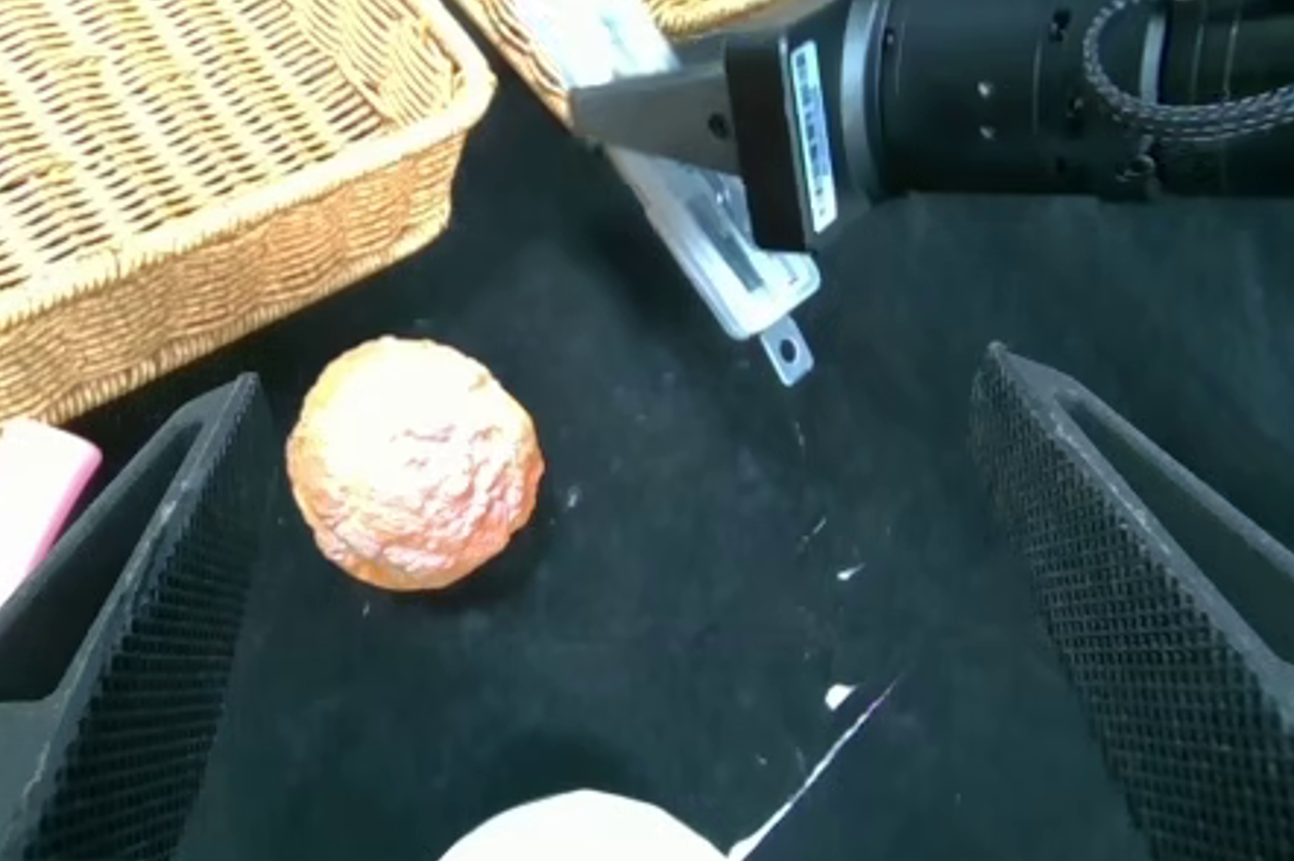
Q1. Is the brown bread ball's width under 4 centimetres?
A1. Nope.

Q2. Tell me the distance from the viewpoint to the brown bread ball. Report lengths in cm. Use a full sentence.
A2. Judging by eye, the brown bread ball is 25.7 centimetres from the camera.

